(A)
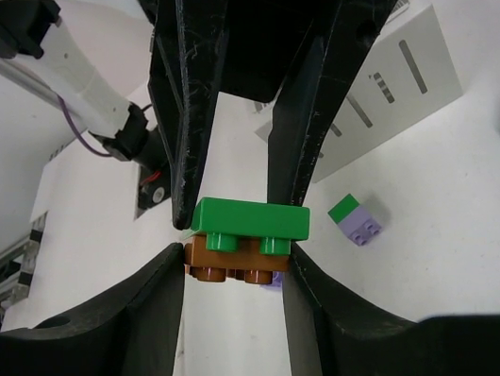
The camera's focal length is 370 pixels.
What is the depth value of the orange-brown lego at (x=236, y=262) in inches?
4.6 in.
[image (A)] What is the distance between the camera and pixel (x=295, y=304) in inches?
3.3 in.
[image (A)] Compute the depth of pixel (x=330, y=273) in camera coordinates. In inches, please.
15.8 in.
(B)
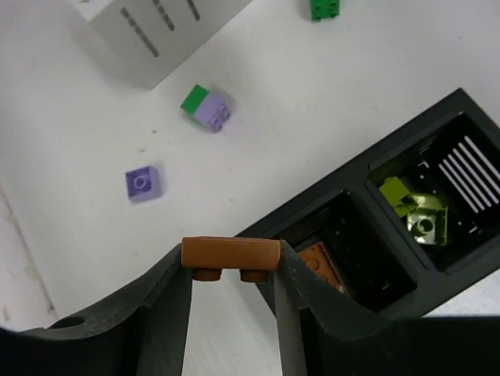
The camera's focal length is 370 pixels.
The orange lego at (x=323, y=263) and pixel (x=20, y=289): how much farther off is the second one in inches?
3.7 in.
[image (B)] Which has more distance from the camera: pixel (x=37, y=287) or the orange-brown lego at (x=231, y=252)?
Pixel (x=37, y=287).
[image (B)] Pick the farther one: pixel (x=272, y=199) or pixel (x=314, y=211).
Pixel (x=272, y=199).
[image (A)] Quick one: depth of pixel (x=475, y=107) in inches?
15.0 in.
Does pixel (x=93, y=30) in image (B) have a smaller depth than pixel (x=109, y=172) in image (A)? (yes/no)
Yes.
